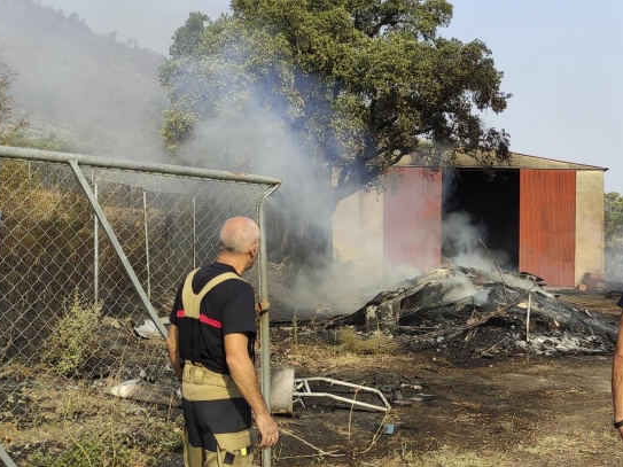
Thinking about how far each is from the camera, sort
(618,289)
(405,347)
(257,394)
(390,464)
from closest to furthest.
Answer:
(257,394)
(390,464)
(405,347)
(618,289)

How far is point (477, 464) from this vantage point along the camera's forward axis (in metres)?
4.71

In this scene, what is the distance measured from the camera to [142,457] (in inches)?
169

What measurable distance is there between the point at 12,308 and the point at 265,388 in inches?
114

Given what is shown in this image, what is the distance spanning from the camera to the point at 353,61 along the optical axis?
1692cm

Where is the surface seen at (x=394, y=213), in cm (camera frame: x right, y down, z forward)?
(306, -72, 2402)

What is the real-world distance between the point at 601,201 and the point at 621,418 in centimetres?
2469

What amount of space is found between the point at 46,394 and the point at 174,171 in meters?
2.99

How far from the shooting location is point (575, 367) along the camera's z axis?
28.8ft

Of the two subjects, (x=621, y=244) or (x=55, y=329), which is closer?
(x=55, y=329)

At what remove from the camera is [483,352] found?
957 centimetres

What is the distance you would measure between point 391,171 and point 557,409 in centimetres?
1610

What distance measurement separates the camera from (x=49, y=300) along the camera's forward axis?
6392mm

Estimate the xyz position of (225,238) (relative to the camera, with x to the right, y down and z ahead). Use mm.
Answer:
(-375, 20, 2874)

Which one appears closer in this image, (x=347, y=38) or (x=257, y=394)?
(x=257, y=394)

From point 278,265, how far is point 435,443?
15.5 metres

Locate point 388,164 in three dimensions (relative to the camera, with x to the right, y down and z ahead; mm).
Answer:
(2267, -2028, 19153)

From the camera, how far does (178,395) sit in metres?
5.58

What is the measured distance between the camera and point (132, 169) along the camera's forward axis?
347cm

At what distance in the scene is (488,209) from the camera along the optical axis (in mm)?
28857

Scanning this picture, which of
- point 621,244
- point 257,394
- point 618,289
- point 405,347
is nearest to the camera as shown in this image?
point 257,394

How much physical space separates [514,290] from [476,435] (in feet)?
23.0

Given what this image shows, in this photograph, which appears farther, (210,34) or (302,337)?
(210,34)
